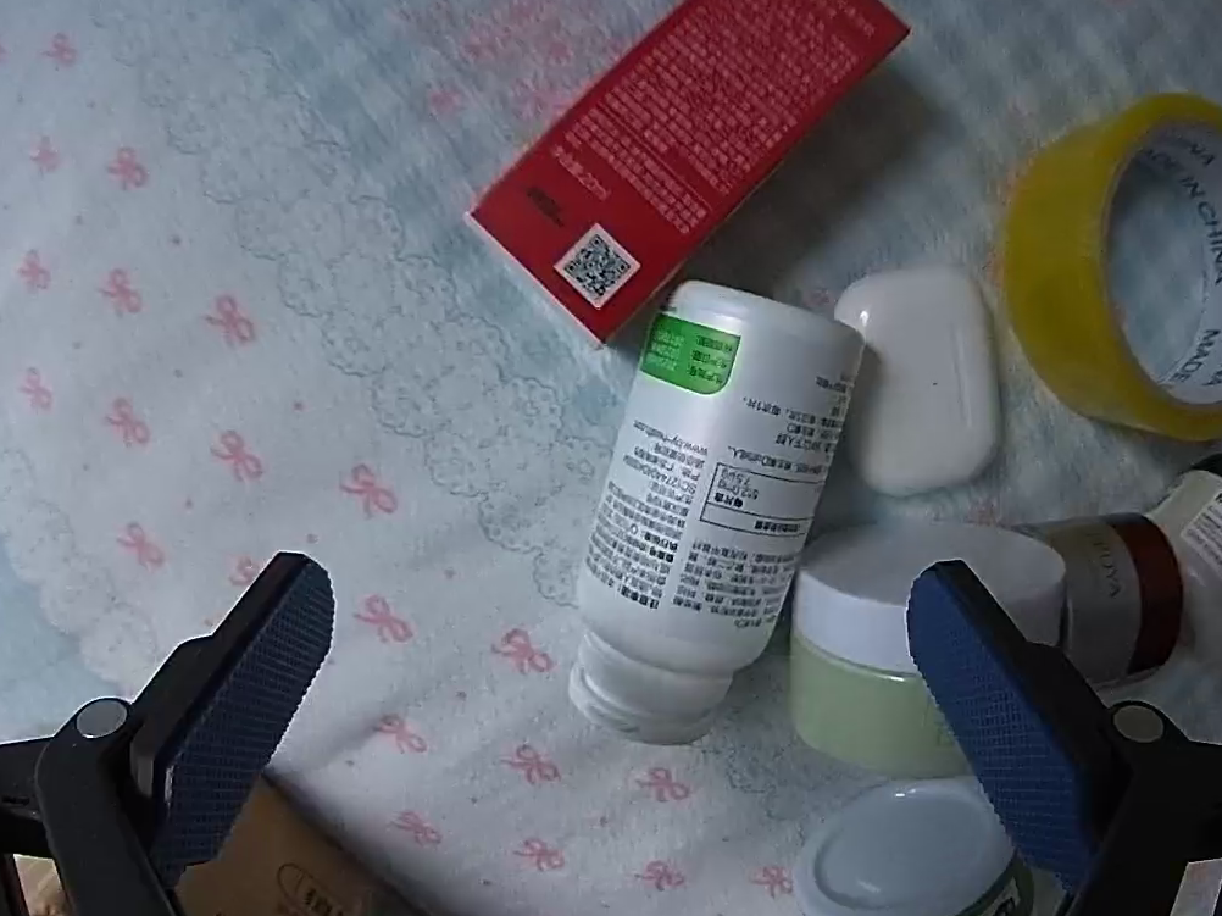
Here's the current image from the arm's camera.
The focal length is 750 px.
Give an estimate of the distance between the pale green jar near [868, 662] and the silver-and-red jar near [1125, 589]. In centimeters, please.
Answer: ~7.9 cm
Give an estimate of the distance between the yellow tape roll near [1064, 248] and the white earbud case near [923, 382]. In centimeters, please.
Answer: ~5.0 cm
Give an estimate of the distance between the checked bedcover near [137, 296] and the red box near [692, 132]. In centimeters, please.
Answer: ~16.1 cm
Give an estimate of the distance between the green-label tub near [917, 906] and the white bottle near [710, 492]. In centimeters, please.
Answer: ~13.4 cm
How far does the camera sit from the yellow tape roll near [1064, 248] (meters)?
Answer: ~0.162 m
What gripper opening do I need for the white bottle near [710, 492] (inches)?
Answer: ~1.9 in
